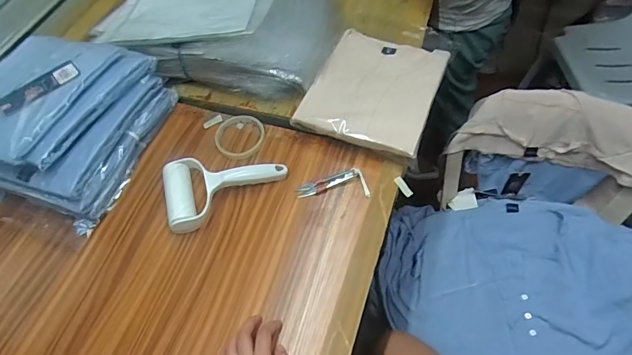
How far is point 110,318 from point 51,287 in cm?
11.0

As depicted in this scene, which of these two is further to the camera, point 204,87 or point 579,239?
point 579,239

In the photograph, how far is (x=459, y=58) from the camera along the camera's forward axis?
1.037 meters

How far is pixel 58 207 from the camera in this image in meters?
0.642

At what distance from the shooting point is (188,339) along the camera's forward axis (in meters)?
0.556

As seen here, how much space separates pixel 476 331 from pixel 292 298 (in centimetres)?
49.6

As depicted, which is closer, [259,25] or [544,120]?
[259,25]

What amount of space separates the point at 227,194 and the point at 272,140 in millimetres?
126

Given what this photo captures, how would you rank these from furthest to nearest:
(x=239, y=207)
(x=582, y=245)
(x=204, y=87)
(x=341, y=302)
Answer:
(x=582, y=245) → (x=204, y=87) → (x=239, y=207) → (x=341, y=302)

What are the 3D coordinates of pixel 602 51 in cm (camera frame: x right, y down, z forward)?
(101.9, -44.9, 147.3)

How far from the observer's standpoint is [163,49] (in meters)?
0.741

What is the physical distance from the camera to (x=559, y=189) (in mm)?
1003

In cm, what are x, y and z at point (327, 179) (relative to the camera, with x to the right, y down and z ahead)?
(1.8, 0.4, 67.0)

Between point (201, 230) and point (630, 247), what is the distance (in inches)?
33.06

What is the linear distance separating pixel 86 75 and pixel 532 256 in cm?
93.0

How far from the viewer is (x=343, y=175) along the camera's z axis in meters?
0.670

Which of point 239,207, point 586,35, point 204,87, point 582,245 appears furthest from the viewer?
point 586,35

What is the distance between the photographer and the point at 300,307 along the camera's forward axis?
0.573 m

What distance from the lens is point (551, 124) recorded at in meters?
0.860

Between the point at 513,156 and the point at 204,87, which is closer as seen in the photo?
the point at 204,87

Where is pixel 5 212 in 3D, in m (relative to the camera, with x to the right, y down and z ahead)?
(-0.493, 0.056, 0.658)

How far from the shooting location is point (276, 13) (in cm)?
69.5

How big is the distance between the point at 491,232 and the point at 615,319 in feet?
0.966
